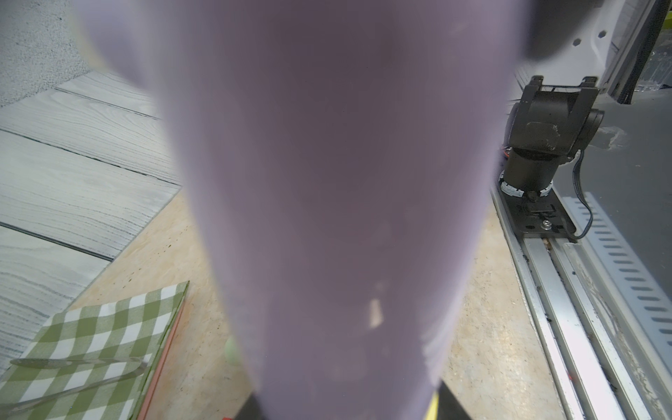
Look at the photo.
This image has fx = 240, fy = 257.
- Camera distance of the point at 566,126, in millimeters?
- approximately 282 mm
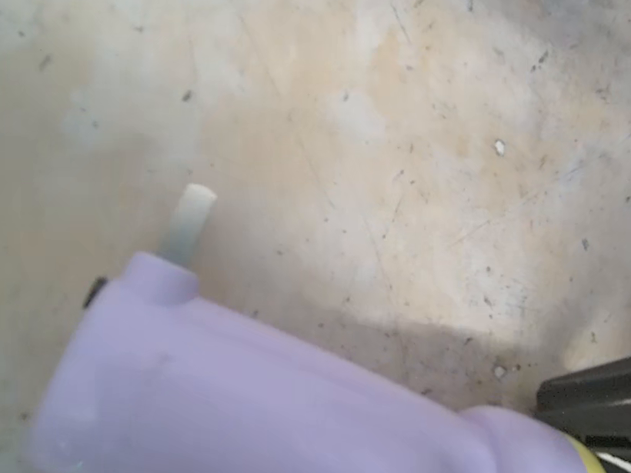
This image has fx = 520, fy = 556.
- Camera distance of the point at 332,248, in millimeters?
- approximately 130 mm
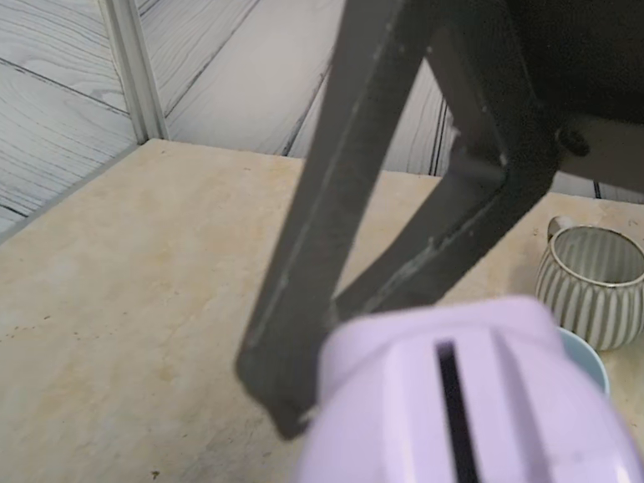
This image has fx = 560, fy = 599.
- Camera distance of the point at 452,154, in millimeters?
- approximately 119 mm
